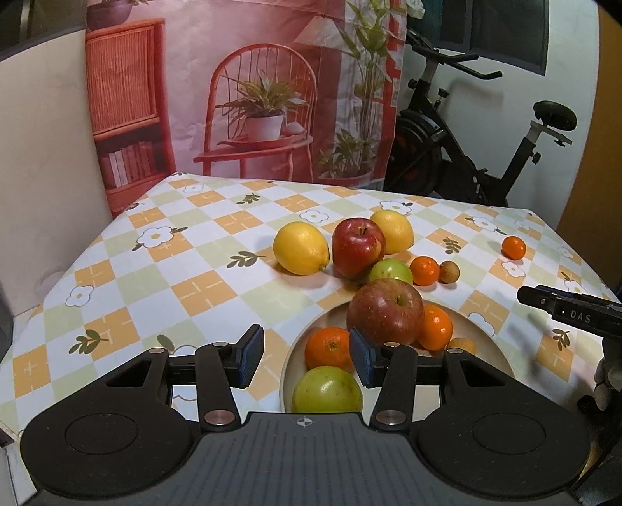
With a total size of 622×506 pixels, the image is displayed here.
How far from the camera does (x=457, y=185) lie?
1.222m

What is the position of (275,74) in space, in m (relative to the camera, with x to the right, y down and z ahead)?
(-0.094, -0.601, 0.783)

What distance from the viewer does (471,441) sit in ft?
0.151

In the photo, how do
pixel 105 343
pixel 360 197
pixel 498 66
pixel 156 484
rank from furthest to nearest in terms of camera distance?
pixel 498 66
pixel 360 197
pixel 105 343
pixel 156 484

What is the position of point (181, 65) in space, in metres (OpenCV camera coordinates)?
(-0.329, -0.529, 0.594)

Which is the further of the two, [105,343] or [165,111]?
[165,111]

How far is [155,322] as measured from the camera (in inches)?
10.06

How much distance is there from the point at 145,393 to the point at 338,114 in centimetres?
116.4

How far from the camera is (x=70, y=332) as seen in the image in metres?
0.226

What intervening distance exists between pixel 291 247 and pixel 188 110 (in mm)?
645

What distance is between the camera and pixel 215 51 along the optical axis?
62.7 centimetres

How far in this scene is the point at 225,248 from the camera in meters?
0.360

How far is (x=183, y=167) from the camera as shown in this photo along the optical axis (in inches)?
30.38

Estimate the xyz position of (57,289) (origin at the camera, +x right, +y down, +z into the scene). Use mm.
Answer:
(-319, 33, 273)

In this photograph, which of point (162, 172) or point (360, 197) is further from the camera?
point (162, 172)

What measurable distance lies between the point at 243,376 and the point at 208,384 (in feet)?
0.089

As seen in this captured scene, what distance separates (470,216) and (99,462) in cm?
59.3

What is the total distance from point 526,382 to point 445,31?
6.254ft

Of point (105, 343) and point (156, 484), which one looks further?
point (105, 343)

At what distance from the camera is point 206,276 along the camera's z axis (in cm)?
31.6

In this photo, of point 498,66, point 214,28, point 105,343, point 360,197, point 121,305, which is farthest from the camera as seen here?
point 498,66

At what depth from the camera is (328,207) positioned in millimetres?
472

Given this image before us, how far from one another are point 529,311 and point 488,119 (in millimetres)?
1361
